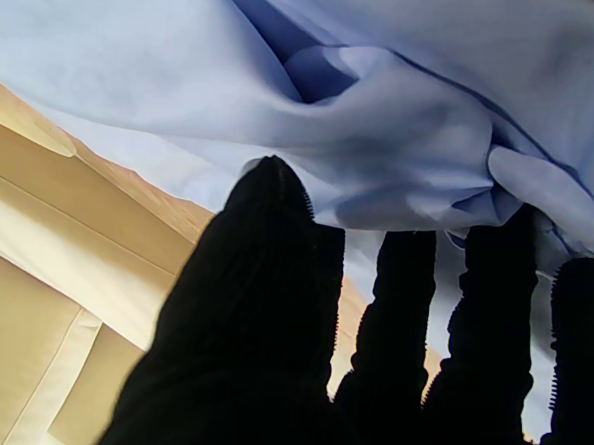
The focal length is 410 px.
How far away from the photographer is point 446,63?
0.311ft

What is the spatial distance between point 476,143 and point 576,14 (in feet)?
0.112

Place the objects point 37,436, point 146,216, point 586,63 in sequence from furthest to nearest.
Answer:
point 146,216, point 37,436, point 586,63

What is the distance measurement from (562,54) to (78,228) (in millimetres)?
576

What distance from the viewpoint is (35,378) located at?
49.1cm

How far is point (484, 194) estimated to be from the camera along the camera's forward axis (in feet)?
0.360

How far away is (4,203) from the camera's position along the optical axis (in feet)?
1.813

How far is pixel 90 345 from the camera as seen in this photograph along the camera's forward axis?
0.512m

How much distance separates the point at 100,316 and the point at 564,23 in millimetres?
554

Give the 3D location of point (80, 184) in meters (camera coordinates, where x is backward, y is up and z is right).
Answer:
(-0.589, 0.051, -0.289)

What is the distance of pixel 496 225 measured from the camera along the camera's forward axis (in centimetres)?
11.1

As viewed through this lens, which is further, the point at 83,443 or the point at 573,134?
the point at 83,443

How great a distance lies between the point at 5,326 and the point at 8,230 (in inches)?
4.61

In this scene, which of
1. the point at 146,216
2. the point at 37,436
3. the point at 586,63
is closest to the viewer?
the point at 586,63

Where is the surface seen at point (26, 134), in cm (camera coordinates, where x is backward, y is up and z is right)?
(-60.5, 12.0, -36.7)

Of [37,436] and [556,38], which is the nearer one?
[556,38]

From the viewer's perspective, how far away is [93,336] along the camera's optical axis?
0.517m

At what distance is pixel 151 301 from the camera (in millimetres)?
528

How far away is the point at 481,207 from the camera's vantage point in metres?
0.110

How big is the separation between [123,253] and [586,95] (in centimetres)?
54.5

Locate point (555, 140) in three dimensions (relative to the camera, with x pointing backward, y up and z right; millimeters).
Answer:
(-93, 20, 62)

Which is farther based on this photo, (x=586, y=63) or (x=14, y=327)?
(x=14, y=327)

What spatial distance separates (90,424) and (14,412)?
0.080m
